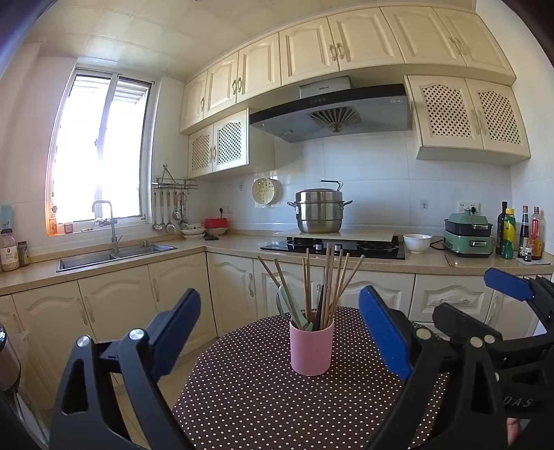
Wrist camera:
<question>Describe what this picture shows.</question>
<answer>A kitchen with cream cabinets, a sink by a bright window, a pot on the stove under a range hood, and a pink container of sticks and utensils on a polka-dot tablecloth, with black and blue gripper fingers in the foreground.</answer>
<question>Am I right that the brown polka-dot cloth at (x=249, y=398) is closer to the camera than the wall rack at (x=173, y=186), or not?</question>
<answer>yes</answer>
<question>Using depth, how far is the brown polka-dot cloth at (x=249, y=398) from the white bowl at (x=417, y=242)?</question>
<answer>92.1 cm</answer>
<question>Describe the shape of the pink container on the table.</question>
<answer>It is roughly cylindrical with an open top.</answer>
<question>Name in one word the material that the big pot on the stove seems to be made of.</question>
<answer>Metal</answer>
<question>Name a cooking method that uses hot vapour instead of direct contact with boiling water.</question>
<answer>Steaming</answer>
